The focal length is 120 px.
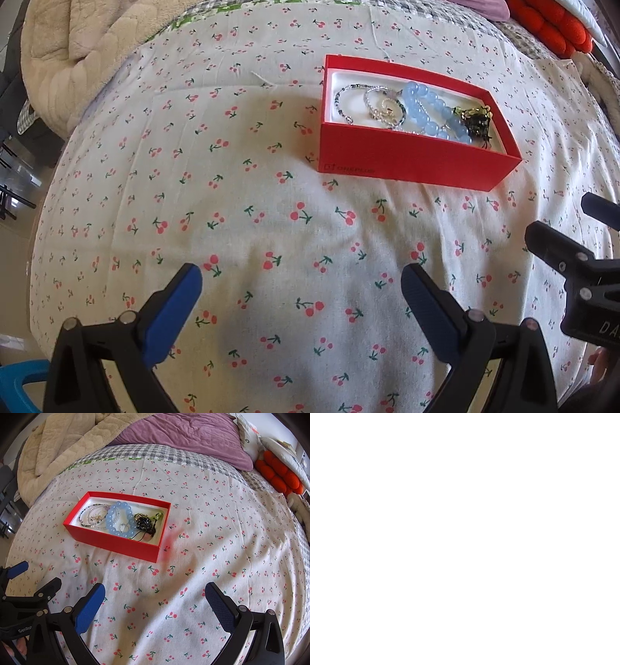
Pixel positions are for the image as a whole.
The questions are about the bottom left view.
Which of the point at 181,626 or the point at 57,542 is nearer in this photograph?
the point at 181,626

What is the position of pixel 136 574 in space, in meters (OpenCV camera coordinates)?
(-0.032, 0.042, 0.190)

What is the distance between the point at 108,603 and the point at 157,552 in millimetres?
113

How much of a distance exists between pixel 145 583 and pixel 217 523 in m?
0.207

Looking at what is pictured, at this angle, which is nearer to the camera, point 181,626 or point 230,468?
point 181,626

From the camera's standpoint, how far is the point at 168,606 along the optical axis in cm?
15.4

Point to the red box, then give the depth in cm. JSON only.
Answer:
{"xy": [108, 539], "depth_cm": 16.7}

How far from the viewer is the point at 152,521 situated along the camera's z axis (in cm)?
19.4

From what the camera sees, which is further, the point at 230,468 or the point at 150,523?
the point at 230,468

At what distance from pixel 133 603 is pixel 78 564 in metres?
0.124

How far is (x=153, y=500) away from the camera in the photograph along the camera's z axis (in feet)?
0.643

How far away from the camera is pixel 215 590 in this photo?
89mm

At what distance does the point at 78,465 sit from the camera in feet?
1.000

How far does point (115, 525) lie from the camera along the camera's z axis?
190mm

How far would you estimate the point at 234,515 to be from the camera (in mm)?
262

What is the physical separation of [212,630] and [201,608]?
0.152 feet

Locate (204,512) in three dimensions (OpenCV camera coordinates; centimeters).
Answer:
(11.6, -8.7, 25.4)

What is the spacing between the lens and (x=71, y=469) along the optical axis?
308 mm
